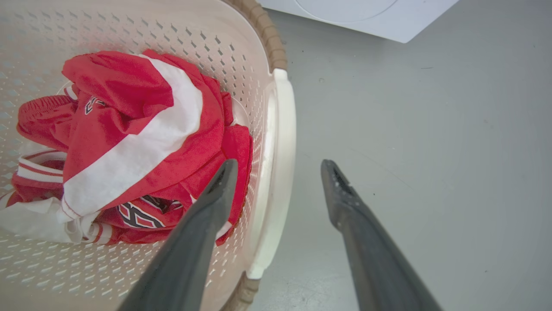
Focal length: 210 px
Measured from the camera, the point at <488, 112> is thirty centimetres away.
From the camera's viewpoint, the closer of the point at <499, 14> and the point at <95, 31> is the point at <95, 31>.
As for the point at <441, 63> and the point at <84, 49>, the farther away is the point at <441, 63>.
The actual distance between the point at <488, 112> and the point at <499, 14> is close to eighteen centimetres.
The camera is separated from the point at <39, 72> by twenty-two centimetres.
